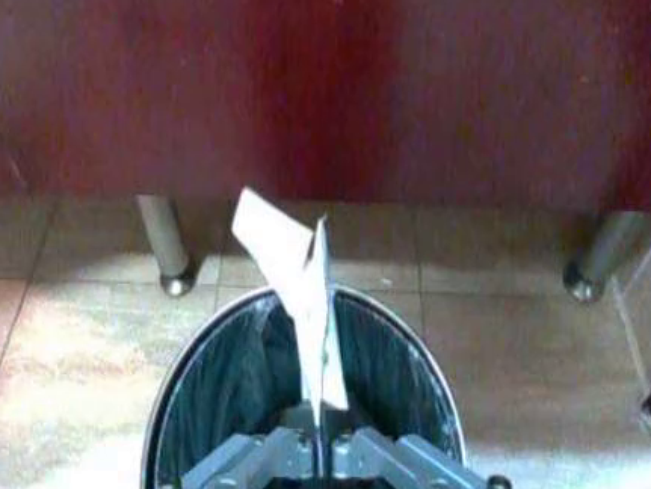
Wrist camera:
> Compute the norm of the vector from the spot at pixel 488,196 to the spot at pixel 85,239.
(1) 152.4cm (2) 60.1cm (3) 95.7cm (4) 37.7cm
2
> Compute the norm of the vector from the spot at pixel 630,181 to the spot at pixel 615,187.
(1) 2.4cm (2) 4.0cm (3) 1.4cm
3
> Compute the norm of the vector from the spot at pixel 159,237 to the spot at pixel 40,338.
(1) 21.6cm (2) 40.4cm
1
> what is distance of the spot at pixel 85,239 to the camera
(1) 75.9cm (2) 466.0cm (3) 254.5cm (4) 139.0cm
1
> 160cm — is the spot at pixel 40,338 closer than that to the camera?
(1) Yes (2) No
1
